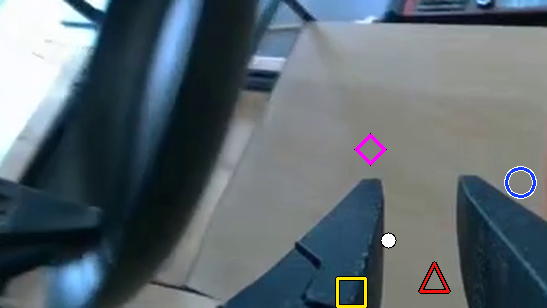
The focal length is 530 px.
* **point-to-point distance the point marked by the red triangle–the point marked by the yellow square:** 8.2 inches
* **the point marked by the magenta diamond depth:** 12.1 inches
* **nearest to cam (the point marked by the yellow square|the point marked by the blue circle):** The point marked by the yellow square
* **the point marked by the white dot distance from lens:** 10.9 inches
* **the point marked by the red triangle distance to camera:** 10.0 inches
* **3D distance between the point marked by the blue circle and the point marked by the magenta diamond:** 3.5 inches
